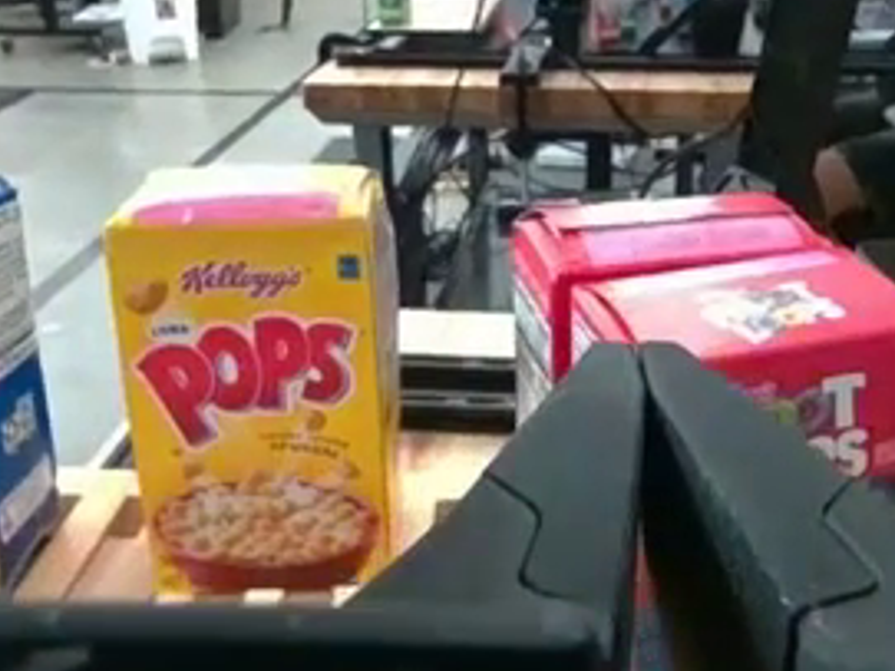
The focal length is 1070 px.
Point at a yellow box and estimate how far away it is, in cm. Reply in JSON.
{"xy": [252, 246], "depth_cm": 29.1}
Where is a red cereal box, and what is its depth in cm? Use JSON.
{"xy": [794, 318], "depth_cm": 22.4}
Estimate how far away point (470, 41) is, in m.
1.940
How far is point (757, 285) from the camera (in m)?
0.240
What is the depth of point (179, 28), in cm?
516.4
